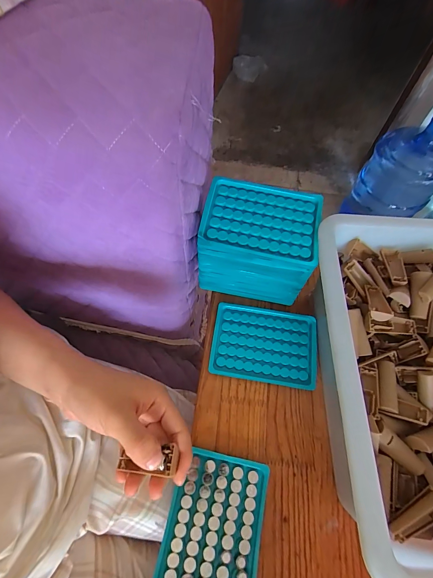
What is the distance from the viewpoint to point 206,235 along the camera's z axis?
1.031 feet

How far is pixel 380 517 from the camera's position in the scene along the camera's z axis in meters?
0.204

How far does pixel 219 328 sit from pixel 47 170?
0.827ft

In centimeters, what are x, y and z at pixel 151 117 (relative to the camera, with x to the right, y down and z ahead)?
(-4.8, -12.6, 21.4)

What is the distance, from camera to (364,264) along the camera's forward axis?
0.336 metres

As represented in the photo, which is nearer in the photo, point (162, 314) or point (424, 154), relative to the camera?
point (162, 314)

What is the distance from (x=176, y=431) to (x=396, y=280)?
269 millimetres

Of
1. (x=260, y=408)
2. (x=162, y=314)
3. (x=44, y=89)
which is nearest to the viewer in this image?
(x=44, y=89)

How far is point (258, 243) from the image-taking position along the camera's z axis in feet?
1.025

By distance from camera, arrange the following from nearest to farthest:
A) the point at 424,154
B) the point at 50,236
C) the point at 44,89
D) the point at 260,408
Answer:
the point at 44,89 → the point at 50,236 → the point at 260,408 → the point at 424,154

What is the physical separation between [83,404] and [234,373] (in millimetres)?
187

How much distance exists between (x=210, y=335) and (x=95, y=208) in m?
0.207

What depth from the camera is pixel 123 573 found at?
1.007 ft

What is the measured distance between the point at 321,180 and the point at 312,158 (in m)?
0.136

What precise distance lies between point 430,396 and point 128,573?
361mm

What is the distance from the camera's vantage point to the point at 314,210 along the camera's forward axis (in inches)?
13.12

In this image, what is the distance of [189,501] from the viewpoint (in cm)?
29.5

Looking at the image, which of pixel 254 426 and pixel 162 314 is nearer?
pixel 254 426

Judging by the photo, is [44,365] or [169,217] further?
[169,217]

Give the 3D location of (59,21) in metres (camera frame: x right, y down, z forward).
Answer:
(-0.134, -0.227, 0.245)

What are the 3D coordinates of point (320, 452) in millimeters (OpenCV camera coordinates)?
(117, 183, 325)

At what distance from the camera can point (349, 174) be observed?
3.949 ft

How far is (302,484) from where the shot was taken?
0.311 metres
